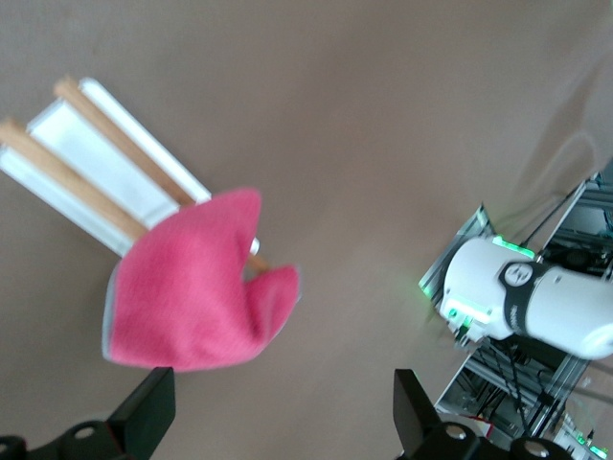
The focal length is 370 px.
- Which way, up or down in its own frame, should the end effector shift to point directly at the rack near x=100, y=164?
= up
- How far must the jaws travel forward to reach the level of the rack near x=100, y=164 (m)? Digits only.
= 0.190
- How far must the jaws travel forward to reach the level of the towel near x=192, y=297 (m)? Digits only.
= 0.093
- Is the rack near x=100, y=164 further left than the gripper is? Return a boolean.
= True
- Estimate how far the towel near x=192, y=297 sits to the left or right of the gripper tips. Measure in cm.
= left by 7.0
